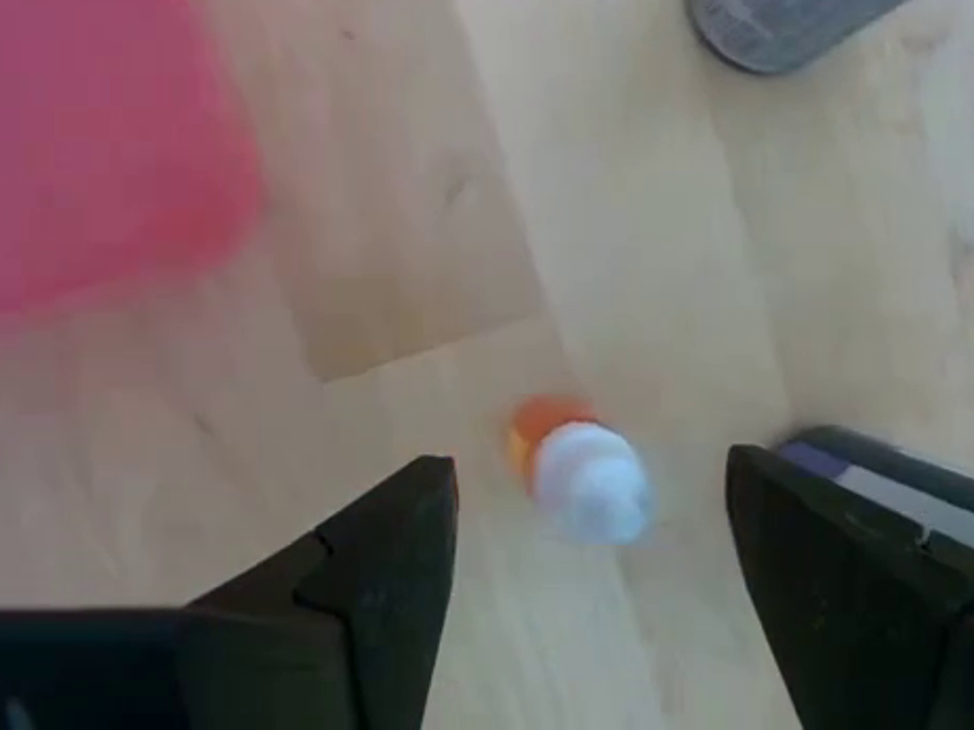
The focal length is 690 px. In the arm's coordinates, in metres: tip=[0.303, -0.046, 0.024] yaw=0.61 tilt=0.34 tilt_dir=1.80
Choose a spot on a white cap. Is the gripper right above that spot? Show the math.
White cap: pixel (602, 518)
Spot straight below the gripper: (563, 442)
Error right in the picture ≈ 0.004 m
Error up in the picture ≈ -0.011 m
Picture right, in the arm's axes = (cos(yaw), sin(yaw)) = (cos(0.61), sin(0.61)) = (0.820, 0.573)
Picture up, in the arm's axes = (-sin(yaw), cos(yaw)) = (-0.573, 0.820)
Move = error right · picture right + error up · picture up = 0.004 · (0.820, 0.573) + (-0.011) · (-0.573, 0.820) = (0.010, -0.007) m
Goal = tip + move = (0.303, -0.046) + (0.010, -0.007) = (0.313, -0.053) m
Distance to move = √(0.010² + (-0.007)²) = 0.012 m
Lined up (within 0.02 m)? 0.012 < 0.02, so yes
